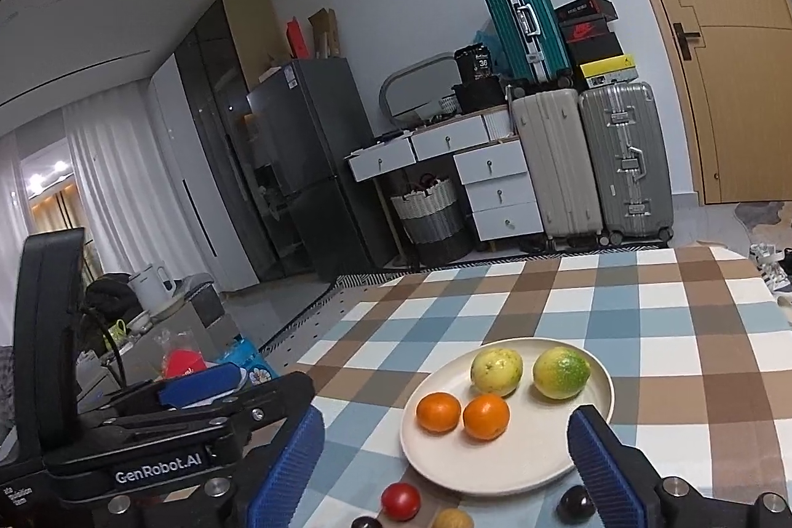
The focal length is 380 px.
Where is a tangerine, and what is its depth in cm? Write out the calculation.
Position in the image: (487, 414)
Endpoints: (462, 417), (509, 417)
Size in the image = 509 - 462 = 47 px
Actual size ~ 4.0 cm
Distance from the camera = focal length * actual size / size in the image = 380 * 4.0 / 47 = 32.3 cm
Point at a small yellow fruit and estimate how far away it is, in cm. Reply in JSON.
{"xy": [453, 525], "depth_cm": 23.7}
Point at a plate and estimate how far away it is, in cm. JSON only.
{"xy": [528, 456], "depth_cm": 29.8}
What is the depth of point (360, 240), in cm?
225.8
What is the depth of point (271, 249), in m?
2.774
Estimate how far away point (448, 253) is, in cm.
211.2
